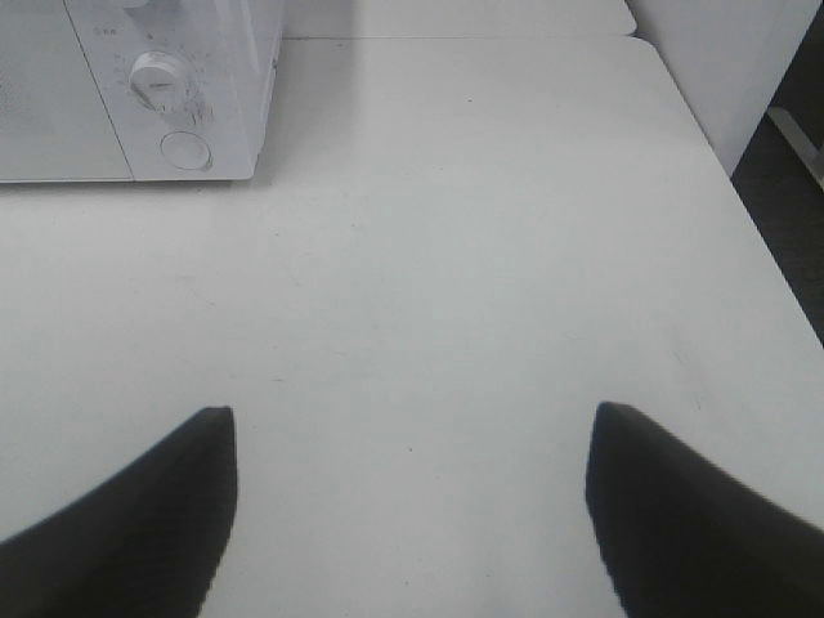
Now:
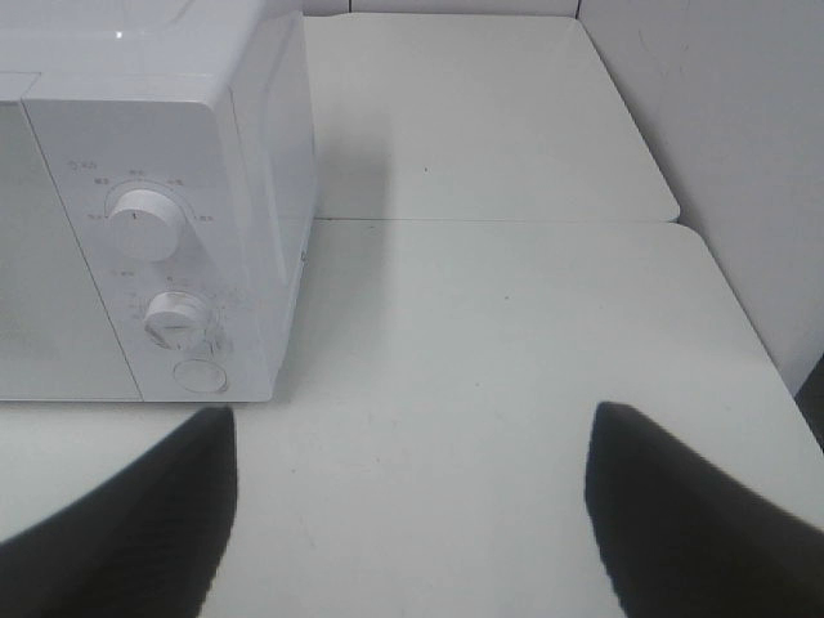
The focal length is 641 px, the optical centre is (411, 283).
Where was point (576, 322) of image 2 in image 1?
[534, 118]
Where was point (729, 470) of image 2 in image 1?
[662, 224]
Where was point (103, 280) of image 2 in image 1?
[88, 40]
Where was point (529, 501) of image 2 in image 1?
[486, 251]
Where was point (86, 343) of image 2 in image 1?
[78, 114]
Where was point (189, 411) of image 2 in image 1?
[178, 193]
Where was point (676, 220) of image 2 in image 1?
[633, 34]
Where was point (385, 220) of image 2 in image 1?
[354, 39]
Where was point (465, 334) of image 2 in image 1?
[431, 130]
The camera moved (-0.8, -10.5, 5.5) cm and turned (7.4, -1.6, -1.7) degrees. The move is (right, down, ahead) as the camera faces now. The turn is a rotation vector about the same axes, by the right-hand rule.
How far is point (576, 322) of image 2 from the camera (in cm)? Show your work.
Match in image 1: (534, 118)
Lens distortion: small
Corrected for the turn = (534, 118) rotated by (-7.4, 1.6, 1.7) degrees = (553, 207)
Disparity in y = 207 - 322 = -115 px
Pixels from centre = 207 - 283 = -76 px
Depth = (focal length · move down - pixels from centre · move ahead) / disparity = (641 · (-10.5) - (-76) · 5.5) / (-115) = (-6730.5 - (-418)) / (-115) = -6312.5 / (-115) = 54.9 cm
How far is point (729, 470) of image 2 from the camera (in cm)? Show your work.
Match in image 1: (662, 224)
Lens distortion: small
Corrected for the turn = (662, 224) rotated by (-7.4, 1.6, 1.7) degrees = (683, 315)
Disparity in y = 315 - 470 = -155 px
Pixels from centre = 315 - 283 = 32 px
Depth = (focal length · move down - pixels from centre · move ahead) / disparity = (641 · (-10.5) - 32 · 5.5) / (-155) = (-6730.5 - 176) / (-155) = -6906.5 / (-155) = 44.6 cm
